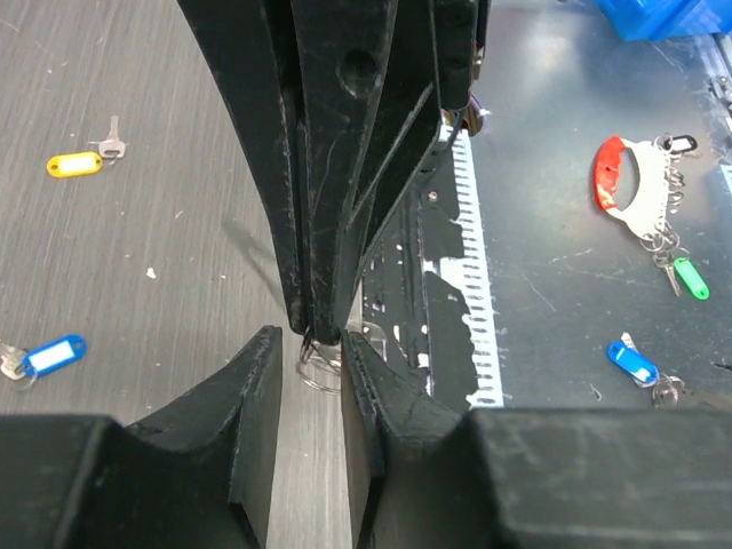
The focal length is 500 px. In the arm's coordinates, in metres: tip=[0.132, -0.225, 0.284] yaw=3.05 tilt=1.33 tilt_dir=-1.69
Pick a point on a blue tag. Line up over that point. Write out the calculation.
Blue tag: pixel (65, 349)
Spot straight below the gripper: (308, 336)
Error right in the image ≈ -0.164 m
Error up in the image ≈ 0.071 m, after correcting for the viewing angle (in raw pixels, the point is below the landing spot)
Image right, in the arm's axes = (cos(yaw), sin(yaw)) = (cos(3.05), sin(3.05)) = (-0.996, 0.091)
Image up, in the arm's axes = (-sin(yaw), cos(yaw)) = (-0.091, -0.996)
Move = error right × image right + error up × image up = -0.164 × (-0.996, 0.091) + 0.071 × (-0.091, -0.996) = (0.157, -0.086) m
Goal = tip + move = (0.132, -0.225) + (0.157, -0.086) = (0.289, -0.311) m
Distance to move = √(0.157² + (-0.086)²) = 0.179 m
Lined up to begin with (within 0.02 m)? 0.179 ≥ 0.02, so no
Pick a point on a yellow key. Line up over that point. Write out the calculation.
Yellow key: pixel (82, 162)
Spot straight below the gripper: (308, 336)
Error right in the image ≈ -0.187 m
Error up in the image ≈ 0.253 m
Image right, in the arm's axes = (cos(yaw), sin(yaw)) = (cos(3.05), sin(3.05)) = (-0.996, 0.091)
Image up, in the arm's axes = (-sin(yaw), cos(yaw)) = (-0.091, -0.996)
Move = error right × image right + error up × image up = -0.187 × (-0.996, 0.091) + 0.253 × (-0.091, -0.996) = (0.163, -0.269) m
Goal = tip + move = (0.132, -0.225) + (0.163, -0.269) = (0.295, -0.494) m
Distance to move = √(0.163² + (-0.269)²) = 0.315 m
Lined up to begin with (within 0.02 m)? 0.315 ≥ 0.02, so no
